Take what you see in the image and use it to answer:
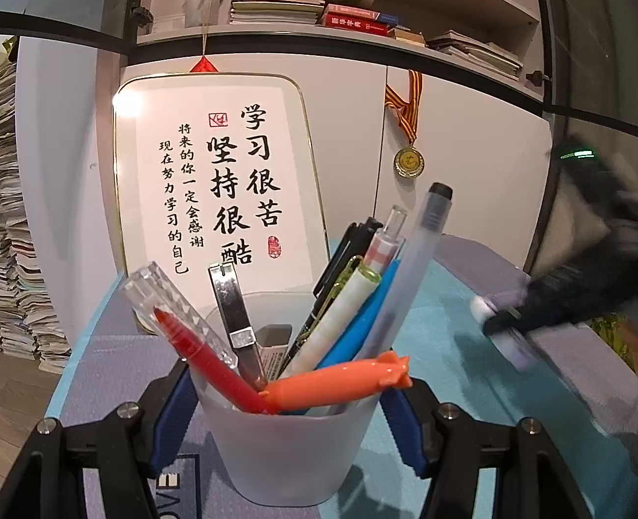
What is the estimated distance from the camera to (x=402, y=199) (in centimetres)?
62.9

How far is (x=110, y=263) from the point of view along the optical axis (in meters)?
0.509

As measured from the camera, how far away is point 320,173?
57.6 centimetres

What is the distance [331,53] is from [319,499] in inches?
25.26

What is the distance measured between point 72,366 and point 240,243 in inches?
7.25

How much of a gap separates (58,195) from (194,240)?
461 millimetres

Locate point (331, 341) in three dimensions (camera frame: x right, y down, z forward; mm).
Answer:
(4, 26, 94)

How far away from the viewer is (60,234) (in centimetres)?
45.7

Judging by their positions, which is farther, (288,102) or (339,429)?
(288,102)

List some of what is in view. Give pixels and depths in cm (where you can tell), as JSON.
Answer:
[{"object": "eraser", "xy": [487, 306]}, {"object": "framed calligraphy board", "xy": [217, 187], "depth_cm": 25.0}, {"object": "frosted plastic cup", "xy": [286, 448], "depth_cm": 8.4}, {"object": "medal", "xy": [409, 161], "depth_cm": 57.8}]

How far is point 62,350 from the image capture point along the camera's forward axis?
653 mm

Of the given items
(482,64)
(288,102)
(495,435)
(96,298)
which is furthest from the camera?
(482,64)

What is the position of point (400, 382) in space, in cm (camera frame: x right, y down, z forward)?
(2.4, 3.5, 8.0)

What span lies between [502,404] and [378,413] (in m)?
0.107

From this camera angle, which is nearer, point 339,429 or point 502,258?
point 339,429

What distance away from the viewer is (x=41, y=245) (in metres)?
0.455

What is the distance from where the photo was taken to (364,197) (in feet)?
2.012

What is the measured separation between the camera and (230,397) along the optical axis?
86 mm
